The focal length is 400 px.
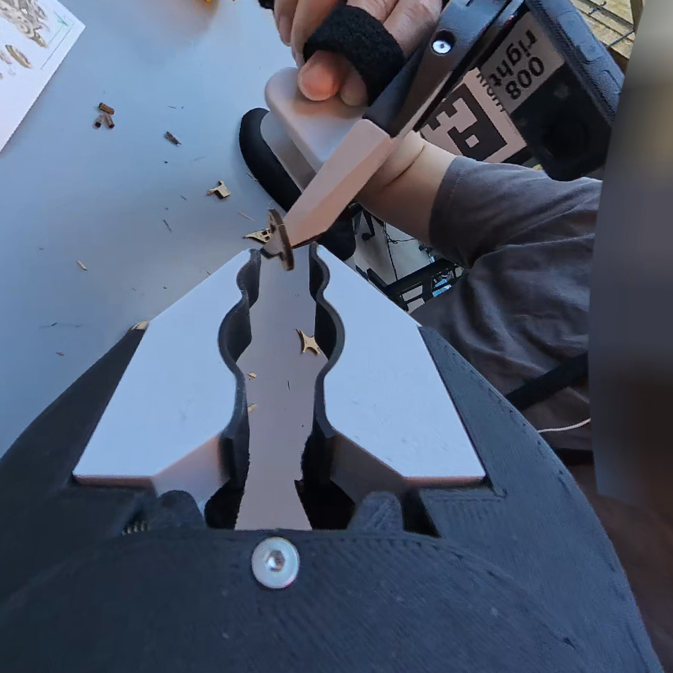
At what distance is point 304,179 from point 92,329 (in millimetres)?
118

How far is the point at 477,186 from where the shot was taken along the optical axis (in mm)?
403

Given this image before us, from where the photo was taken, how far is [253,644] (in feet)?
0.156

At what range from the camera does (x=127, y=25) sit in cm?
26.2

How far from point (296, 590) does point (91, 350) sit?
14.7 cm

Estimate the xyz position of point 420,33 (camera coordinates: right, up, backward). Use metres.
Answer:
(0.036, 0.131, -0.160)

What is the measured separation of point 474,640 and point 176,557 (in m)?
0.036

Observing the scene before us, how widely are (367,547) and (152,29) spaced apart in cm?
40.3

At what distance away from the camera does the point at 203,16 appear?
39.1 centimetres

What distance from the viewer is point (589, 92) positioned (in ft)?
0.588

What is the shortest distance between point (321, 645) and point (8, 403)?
135 mm

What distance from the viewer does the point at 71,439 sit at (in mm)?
67

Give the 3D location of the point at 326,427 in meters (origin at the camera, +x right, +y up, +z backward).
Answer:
(-0.003, -0.016, -0.075)

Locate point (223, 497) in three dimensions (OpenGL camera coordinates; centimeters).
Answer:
(-5.5, -7.4, -19.3)

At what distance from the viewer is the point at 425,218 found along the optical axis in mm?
438

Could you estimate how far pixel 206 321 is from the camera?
94mm

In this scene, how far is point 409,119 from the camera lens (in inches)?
5.72
